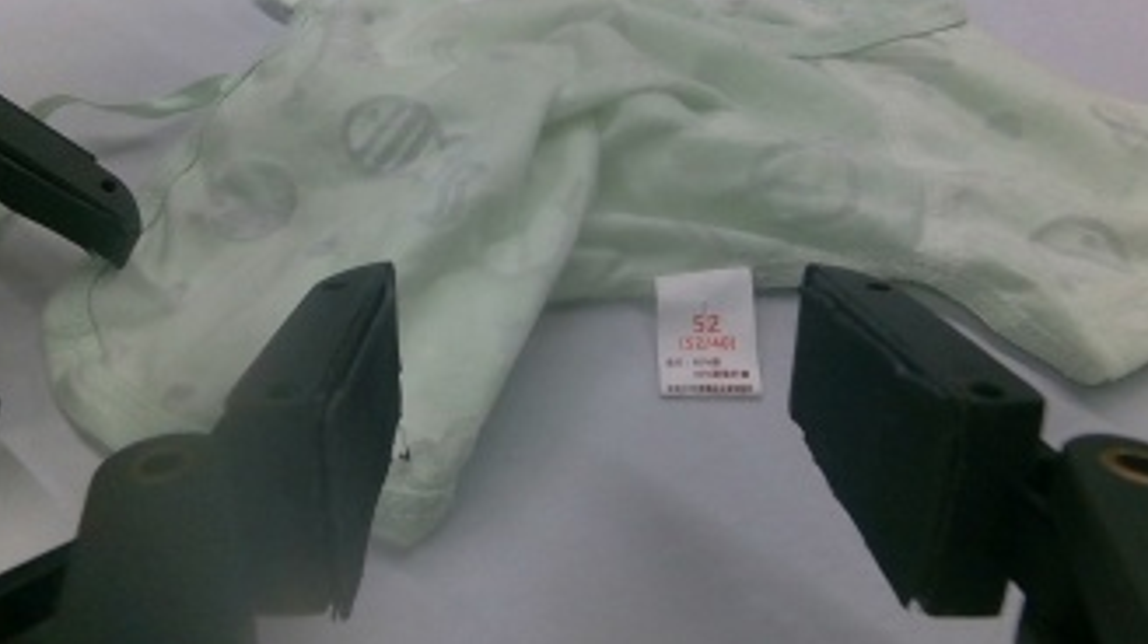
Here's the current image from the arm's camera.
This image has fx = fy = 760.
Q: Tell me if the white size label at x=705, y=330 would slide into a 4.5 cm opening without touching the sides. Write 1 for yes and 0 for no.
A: 1
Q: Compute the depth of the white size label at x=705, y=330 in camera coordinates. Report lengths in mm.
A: It's roughly 154 mm from the lens.
